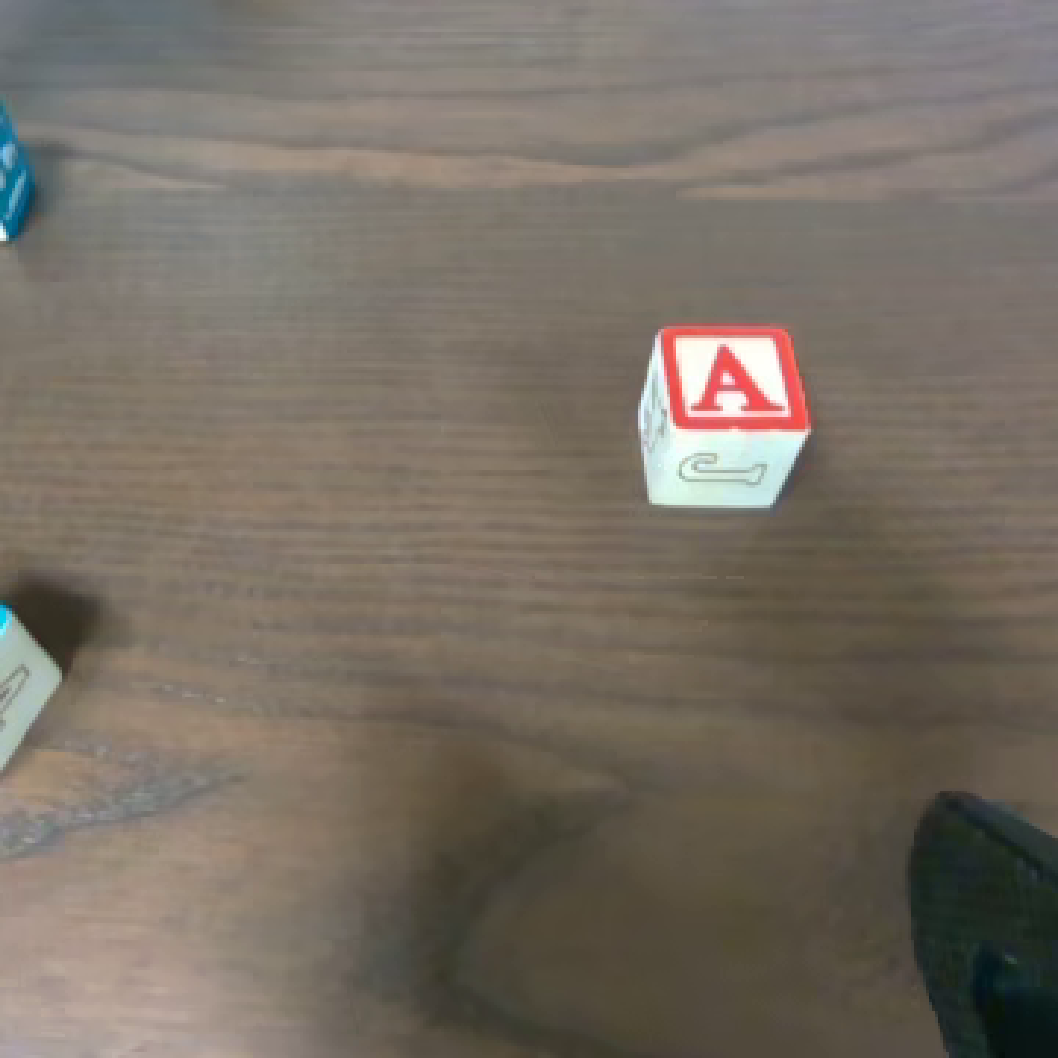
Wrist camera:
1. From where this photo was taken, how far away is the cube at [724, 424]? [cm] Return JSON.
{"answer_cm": 20.2}
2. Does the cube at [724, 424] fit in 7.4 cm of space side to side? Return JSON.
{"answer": true}
